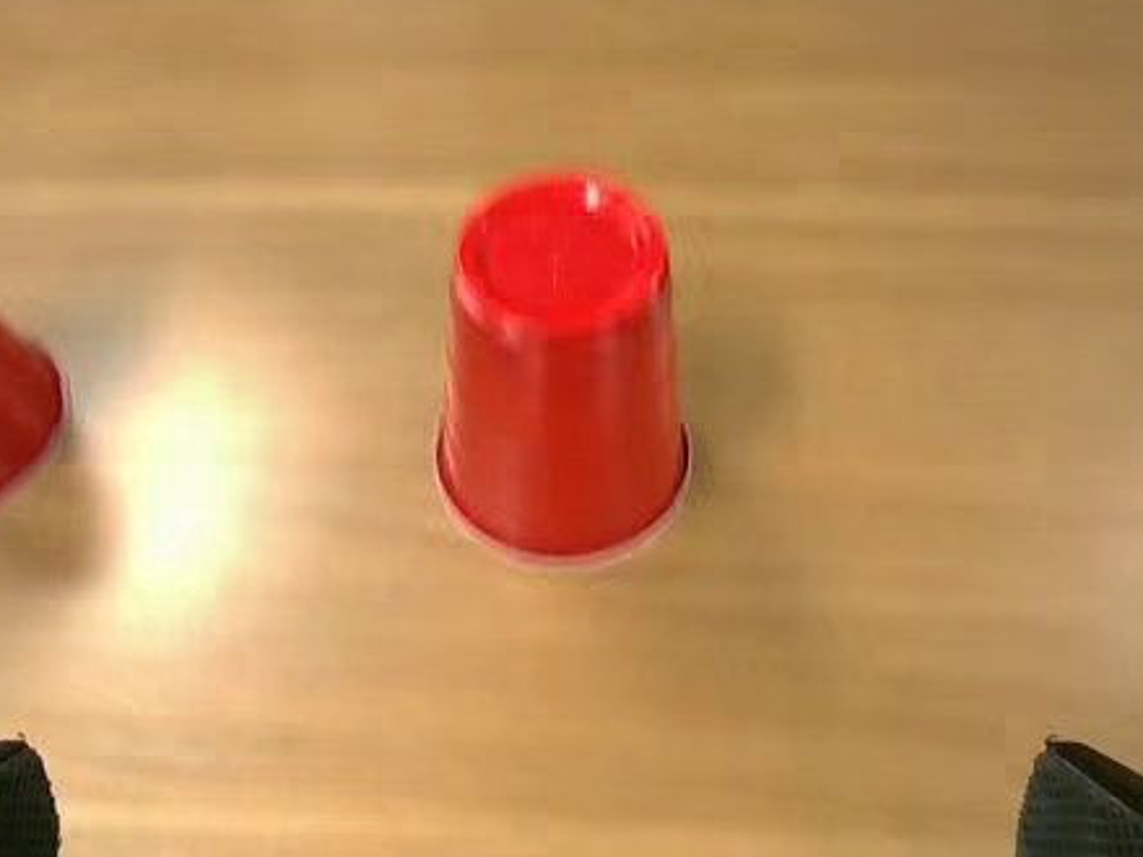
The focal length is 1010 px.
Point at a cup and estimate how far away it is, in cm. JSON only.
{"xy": [562, 437], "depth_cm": 31.2}
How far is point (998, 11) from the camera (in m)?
0.519
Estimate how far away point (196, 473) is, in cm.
38.7
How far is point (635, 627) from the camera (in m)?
0.350
